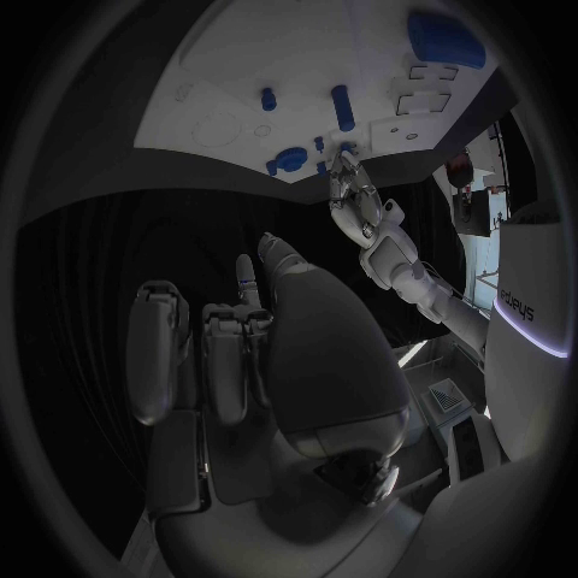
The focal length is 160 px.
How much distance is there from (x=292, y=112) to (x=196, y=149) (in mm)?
135

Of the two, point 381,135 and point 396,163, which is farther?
point 396,163

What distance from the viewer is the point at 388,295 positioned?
1.021 meters

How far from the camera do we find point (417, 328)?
1050 millimetres

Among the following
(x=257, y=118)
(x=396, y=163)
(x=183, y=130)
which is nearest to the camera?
(x=183, y=130)

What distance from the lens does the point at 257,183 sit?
38.2cm

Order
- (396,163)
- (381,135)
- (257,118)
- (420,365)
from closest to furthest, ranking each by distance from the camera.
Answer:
(257,118), (381,135), (396,163), (420,365)

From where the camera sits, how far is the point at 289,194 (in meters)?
0.561

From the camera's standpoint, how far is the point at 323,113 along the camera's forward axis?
0.161 metres

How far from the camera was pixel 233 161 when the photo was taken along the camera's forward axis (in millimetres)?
240

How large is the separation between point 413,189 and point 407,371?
2.055 m

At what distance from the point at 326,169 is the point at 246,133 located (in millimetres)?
258

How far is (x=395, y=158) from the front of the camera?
30.6cm

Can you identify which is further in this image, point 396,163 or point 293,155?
point 396,163

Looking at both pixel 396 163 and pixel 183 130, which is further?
pixel 396 163

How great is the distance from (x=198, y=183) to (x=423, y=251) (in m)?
1.517

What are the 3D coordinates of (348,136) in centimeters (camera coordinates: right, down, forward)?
(10.5, -20.0, 20.9)

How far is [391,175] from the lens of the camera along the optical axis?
0.444 metres

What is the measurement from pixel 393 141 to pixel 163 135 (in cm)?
36.3

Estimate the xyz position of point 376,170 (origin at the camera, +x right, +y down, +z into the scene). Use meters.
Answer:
(0.282, -0.291, 0.400)

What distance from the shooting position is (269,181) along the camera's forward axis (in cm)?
39.0

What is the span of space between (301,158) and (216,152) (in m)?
0.152

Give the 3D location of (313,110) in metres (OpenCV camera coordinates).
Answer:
(0.033, -0.159, 0.136)
